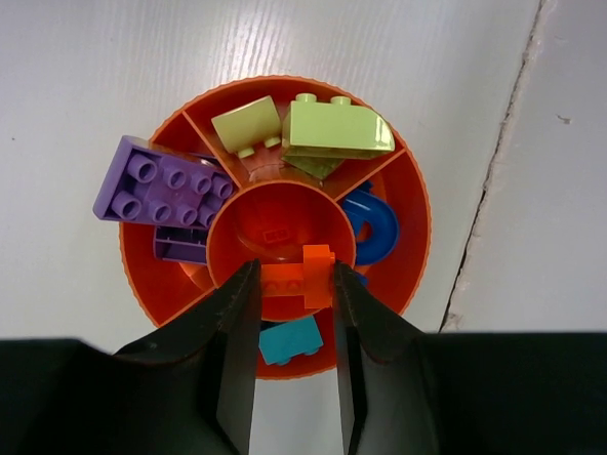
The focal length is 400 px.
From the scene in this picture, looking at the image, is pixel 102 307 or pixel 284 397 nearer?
pixel 102 307

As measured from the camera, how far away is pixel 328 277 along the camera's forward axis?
0.479 ft

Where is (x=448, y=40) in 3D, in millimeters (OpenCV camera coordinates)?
(98, -126, 265)

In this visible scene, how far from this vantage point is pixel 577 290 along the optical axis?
30.9 centimetres

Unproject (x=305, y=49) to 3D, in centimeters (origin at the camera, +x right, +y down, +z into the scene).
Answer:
(0.1, -11.6, 26.0)

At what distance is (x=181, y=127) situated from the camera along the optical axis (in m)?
0.18

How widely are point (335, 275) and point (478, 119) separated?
0.685 feet

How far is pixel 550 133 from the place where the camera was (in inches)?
11.08

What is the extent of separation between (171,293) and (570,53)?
0.31m

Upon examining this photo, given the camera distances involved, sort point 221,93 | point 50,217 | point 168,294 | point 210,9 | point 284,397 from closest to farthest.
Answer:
point 221,93 < point 168,294 < point 210,9 < point 50,217 < point 284,397

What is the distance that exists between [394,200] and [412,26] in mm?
122

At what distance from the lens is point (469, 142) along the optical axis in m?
0.28

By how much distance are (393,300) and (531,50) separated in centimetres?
20.2

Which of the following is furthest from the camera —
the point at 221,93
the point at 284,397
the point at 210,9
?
the point at 284,397

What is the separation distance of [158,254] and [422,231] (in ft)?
0.46

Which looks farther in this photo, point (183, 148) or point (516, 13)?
point (516, 13)

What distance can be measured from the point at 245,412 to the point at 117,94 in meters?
0.23

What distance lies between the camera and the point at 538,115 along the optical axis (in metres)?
0.28

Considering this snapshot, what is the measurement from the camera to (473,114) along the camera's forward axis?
0.28 m

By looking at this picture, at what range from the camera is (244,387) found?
0.10 m

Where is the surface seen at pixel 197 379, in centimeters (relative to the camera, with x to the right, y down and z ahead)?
(-1.6, 2.3, 6.2)

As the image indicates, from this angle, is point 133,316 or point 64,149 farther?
point 133,316

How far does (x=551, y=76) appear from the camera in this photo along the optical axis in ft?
0.90
